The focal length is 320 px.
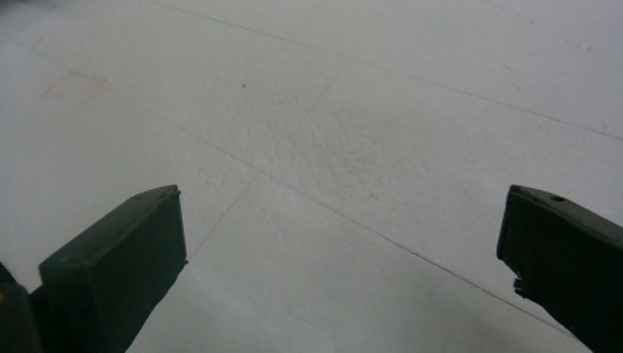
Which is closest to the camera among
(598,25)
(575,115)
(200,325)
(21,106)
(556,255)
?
(556,255)

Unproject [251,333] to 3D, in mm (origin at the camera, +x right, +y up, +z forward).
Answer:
(-24, -65, 131)

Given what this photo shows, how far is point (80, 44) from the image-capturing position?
264 millimetres

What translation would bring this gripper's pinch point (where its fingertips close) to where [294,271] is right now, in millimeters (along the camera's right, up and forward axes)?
(-16, -36, 29)

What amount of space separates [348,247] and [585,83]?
15.7 centimetres

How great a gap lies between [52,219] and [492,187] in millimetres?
230

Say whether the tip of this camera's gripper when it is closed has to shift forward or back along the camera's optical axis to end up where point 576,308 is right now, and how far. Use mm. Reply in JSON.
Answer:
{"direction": "back", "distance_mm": 43}

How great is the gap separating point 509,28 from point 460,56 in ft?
0.131

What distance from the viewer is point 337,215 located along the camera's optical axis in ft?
0.498

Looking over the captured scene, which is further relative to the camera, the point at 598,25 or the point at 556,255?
the point at 598,25

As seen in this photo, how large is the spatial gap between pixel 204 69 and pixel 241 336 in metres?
0.173

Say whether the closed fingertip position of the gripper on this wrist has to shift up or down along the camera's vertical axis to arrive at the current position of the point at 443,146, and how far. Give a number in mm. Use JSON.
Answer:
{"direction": "up", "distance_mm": 22}

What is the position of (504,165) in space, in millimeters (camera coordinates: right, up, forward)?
(93, 5, 153)

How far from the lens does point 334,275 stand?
138 millimetres

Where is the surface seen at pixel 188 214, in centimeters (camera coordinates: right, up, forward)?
(-6.3, -1.9, 16.4)

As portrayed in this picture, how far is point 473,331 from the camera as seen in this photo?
12.0cm

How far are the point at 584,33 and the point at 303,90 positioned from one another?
17.1cm

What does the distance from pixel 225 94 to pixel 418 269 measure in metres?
0.153

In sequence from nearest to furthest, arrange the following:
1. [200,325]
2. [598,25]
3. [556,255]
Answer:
[556,255], [200,325], [598,25]

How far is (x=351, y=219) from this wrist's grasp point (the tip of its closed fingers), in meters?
0.041

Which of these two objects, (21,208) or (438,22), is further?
(438,22)

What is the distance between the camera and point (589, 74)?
17.3cm

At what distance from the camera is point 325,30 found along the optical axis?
224mm

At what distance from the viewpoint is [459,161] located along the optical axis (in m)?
0.158

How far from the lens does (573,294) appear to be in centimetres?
7.0

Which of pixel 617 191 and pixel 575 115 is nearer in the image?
pixel 617 191

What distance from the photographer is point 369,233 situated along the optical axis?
0.478 feet
